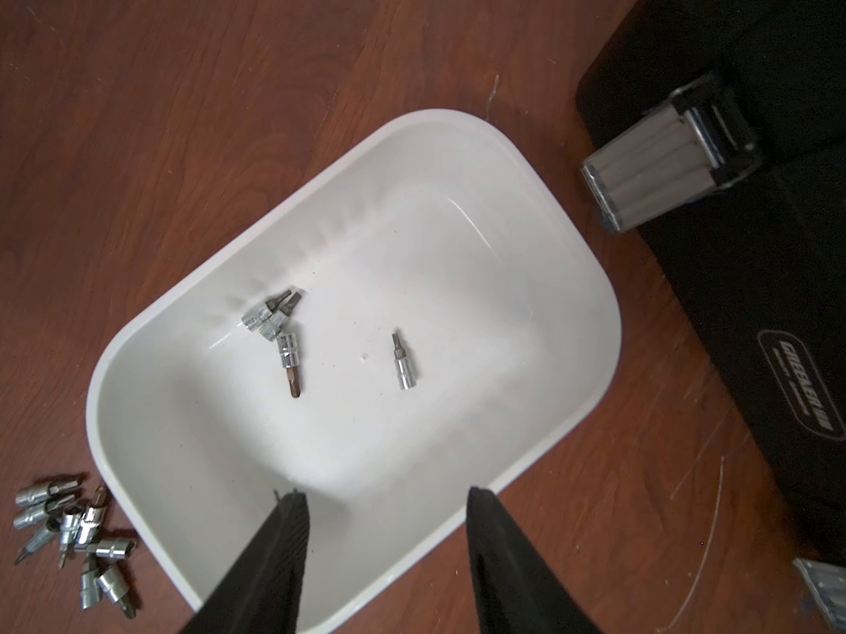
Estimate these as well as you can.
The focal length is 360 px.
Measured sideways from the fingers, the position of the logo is 0.199 m right.
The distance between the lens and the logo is 0.181 m.
